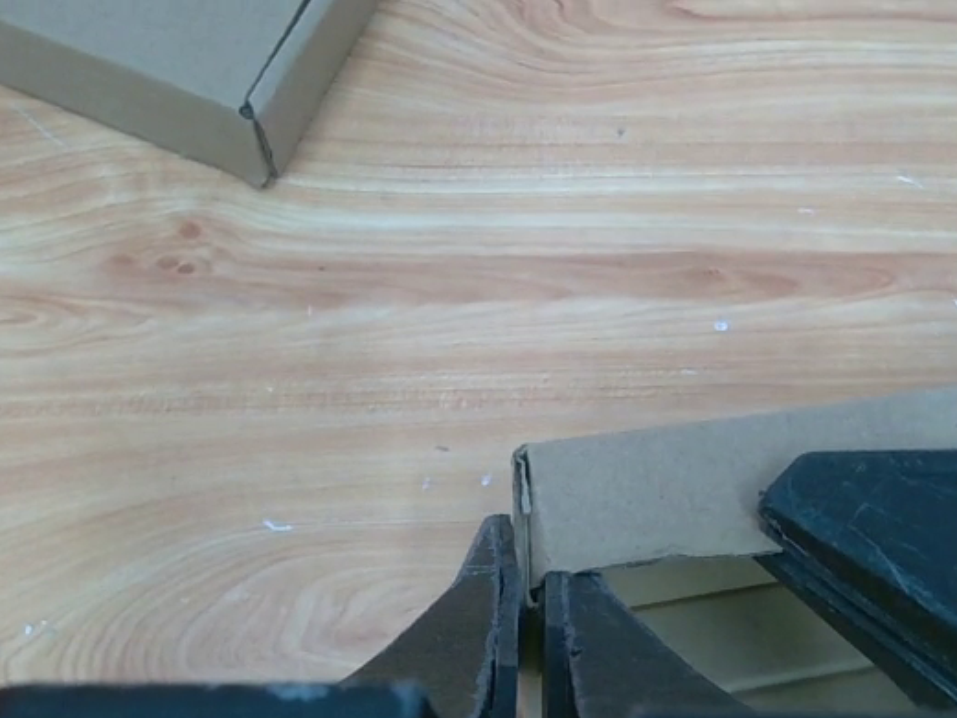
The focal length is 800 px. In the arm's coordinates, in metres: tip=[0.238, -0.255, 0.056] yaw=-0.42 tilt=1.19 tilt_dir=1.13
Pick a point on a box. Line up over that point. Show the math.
Box: pixel (202, 74)
Spot straight below the gripper: (532, 537)
Error right in the image ≈ -0.081 m
Error up in the image ≈ 0.116 m
Image right, in the arm's axes = (cos(yaw), sin(yaw)) = (cos(-0.42), sin(-0.42)) = (0.913, -0.408)
Image up, in the arm's axes = (-sin(yaw), cos(yaw)) = (0.408, 0.913)
Move = error right × image right + error up × image up = -0.081 × (0.913, -0.408) + 0.116 × (0.408, 0.913) = (-0.027, 0.139) m
Goal = tip + move = (0.238, -0.255) + (-0.027, 0.139) = (0.211, -0.116) m
Distance to move = √((-0.027)² + 0.139²) = 0.142 m
Lined up before moving (within 0.02 m)? 0.142 ≥ 0.02, so no
